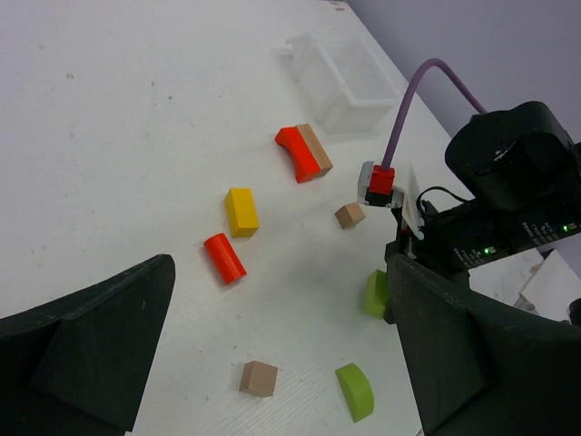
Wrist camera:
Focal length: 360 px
Question: Depth to the yellow block seen at x=242, y=212, please. (Unit: cm) Leave out the unit.
Answer: 40.0

Question: Estimate the distance from the camera to the point at x=360, y=371. (Unit: cm) Leave out the unit.
Answer: 38.5

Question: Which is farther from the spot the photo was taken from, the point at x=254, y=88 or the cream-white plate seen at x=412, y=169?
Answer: not in the image

Question: Please tell me the depth of the point at x=507, y=285 as seen from the camera. (Unit: cm) Leave out the unit.
Answer: 59.2

